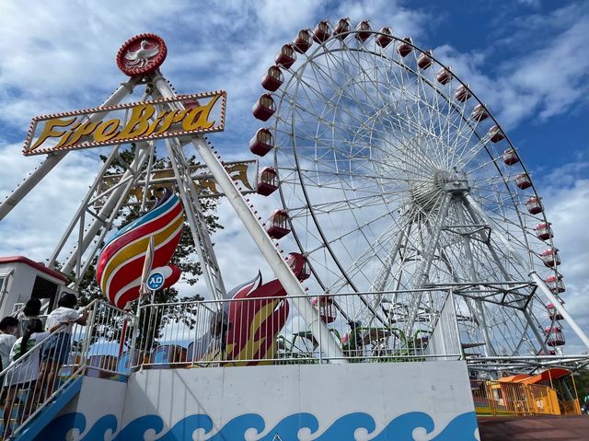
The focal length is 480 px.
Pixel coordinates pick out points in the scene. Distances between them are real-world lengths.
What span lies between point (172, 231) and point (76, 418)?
494 centimetres

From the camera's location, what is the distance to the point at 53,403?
6355mm

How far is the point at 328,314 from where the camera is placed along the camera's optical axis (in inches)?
350

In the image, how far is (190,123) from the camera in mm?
12656

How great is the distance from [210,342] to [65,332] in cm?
241

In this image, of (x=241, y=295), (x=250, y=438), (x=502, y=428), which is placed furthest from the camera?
(x=241, y=295)

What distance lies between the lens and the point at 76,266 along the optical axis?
12.8 m

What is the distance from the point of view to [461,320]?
21531 mm

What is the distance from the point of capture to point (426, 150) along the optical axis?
21219 millimetres

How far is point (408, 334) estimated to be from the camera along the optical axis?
8664mm

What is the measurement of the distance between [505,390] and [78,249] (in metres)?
13.1

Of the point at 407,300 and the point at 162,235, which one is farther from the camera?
the point at 407,300

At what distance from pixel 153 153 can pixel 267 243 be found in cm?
513

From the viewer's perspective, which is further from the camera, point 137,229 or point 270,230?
point 270,230

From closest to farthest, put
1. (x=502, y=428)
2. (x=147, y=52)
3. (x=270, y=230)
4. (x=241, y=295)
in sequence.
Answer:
(x=502, y=428) → (x=241, y=295) → (x=147, y=52) → (x=270, y=230)

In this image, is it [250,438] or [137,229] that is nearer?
[250,438]

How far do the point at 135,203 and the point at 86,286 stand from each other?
510 centimetres

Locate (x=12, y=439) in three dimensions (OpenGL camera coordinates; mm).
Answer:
(-3347, -2599, -5738)

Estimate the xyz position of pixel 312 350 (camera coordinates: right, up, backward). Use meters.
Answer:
(0.29, -2.13, -7.93)

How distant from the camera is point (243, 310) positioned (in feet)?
27.9

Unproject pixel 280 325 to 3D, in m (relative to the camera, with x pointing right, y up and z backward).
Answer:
(-0.26, -1.91, -8.82)

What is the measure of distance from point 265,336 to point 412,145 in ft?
47.7

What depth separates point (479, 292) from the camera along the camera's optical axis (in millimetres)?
18234
